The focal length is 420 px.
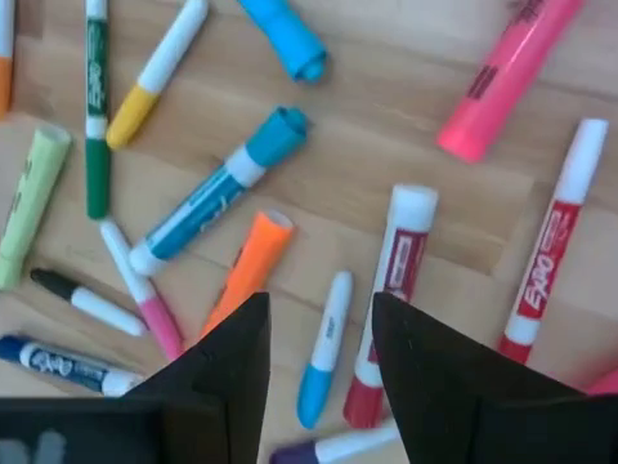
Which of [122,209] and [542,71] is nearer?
[542,71]

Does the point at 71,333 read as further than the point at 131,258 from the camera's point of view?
Yes

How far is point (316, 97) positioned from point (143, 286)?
0.142 meters

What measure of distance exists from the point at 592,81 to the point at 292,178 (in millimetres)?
121

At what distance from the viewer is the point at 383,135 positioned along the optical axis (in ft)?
0.597

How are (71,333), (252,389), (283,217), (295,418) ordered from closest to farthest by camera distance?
(252,389) → (283,217) → (295,418) → (71,333)

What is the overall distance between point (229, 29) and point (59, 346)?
0.781 ft

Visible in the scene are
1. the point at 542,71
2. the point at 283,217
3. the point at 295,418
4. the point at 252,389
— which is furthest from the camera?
the point at 295,418

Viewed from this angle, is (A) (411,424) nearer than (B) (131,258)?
Yes

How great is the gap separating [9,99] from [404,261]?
24.8 centimetres

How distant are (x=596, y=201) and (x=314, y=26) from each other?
13.2cm

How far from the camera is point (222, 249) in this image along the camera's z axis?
0.220 metres

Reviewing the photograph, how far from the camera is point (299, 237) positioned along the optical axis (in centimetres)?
20.5

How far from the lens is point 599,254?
0.552ft

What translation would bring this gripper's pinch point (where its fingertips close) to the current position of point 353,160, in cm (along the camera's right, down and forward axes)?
(1.6, -5.1, 7.9)

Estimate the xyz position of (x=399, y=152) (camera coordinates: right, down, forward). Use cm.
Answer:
(3.8, -3.4, 18.2)

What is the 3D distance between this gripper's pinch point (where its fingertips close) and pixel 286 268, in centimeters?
10.3

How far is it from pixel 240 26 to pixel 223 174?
0.068 m

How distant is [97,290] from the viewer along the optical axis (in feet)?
0.837

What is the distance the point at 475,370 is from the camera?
66 mm

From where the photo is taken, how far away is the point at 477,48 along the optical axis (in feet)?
0.538

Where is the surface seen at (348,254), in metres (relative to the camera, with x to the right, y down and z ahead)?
(0.018, 0.011, 0.199)

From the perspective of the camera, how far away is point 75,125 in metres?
0.230

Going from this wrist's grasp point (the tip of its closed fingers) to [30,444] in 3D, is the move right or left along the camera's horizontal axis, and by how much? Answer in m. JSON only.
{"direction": "left", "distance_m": 0.028}

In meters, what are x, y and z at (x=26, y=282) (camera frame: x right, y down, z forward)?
(-0.195, 0.035, 0.274)

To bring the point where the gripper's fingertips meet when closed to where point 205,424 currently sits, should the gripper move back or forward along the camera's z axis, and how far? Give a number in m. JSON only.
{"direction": "back", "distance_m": 0.062}

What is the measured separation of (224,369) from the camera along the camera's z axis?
0.214 feet
